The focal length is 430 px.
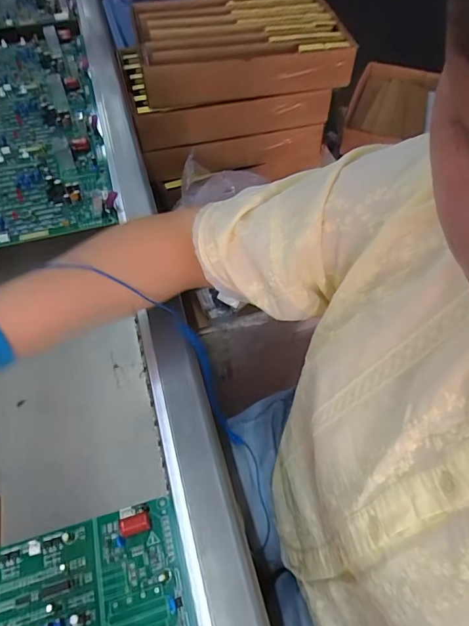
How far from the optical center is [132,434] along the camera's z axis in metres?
0.512

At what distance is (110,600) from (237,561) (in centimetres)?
9.6

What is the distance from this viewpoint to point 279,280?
32.8 cm

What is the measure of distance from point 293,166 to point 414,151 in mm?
657

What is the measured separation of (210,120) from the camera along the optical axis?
2.459 feet

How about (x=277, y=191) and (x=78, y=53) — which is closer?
(x=277, y=191)

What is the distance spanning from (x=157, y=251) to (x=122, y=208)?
0.208m

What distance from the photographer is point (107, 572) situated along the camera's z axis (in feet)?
1.127

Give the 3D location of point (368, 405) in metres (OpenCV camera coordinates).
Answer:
(0.090, 0.062, 0.290)

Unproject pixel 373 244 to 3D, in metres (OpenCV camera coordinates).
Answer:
(0.088, -0.044, 0.269)

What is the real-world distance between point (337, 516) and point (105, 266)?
26.8 centimetres

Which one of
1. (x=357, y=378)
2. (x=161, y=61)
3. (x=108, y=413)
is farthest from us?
(x=161, y=61)

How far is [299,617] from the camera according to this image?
18.21 inches

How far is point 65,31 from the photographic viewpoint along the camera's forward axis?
78.7 cm

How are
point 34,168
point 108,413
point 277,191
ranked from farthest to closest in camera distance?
point 34,168 → point 108,413 → point 277,191

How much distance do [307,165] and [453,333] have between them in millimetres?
747

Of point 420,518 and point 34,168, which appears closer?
point 420,518

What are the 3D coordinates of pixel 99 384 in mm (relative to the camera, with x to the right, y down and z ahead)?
(-163, 86, 538)

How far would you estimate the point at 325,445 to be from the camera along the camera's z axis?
1.058 ft

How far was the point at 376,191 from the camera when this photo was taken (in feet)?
0.874

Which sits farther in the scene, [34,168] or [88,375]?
[34,168]

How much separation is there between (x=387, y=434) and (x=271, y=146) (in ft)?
2.223

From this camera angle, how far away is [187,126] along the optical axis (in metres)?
0.748
